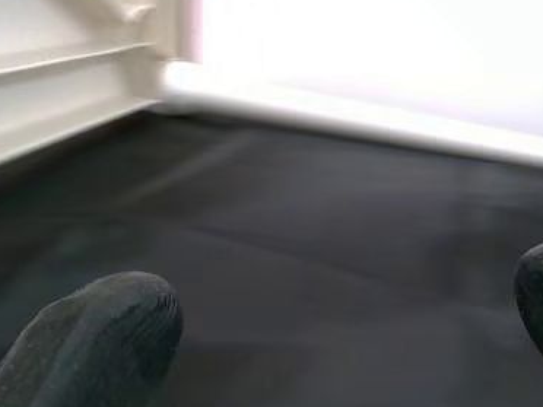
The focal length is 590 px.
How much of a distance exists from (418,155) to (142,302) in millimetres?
400

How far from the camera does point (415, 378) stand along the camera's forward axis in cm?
21.6

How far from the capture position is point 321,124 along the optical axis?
0.492 m

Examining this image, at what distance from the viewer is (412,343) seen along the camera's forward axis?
0.237 m

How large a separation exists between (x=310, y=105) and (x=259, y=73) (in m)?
0.088

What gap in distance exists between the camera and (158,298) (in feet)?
0.295

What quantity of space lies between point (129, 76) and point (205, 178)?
0.148 m

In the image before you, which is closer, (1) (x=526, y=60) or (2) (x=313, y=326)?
(2) (x=313, y=326)

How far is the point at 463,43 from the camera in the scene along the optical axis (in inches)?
20.08

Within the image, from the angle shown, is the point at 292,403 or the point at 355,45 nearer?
the point at 292,403

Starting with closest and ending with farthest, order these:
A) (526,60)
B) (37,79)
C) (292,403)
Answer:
1. (292,403)
2. (37,79)
3. (526,60)

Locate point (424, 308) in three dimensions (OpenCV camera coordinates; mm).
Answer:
(69, 48, 262)

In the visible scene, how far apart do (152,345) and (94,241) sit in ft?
0.737

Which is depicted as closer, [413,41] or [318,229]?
[318,229]

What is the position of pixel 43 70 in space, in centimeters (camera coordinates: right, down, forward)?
(-14.6, -8.4, 38.2)

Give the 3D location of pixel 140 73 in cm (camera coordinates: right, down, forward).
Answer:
(-11.1, -10.9, 50.3)

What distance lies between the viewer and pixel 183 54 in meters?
0.576

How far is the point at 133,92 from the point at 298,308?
0.985 ft

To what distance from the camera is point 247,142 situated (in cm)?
46.2

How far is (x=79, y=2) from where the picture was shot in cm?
40.8

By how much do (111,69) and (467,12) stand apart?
0.301 meters

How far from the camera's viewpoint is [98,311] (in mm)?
76

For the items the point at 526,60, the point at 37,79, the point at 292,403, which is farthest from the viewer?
the point at 526,60
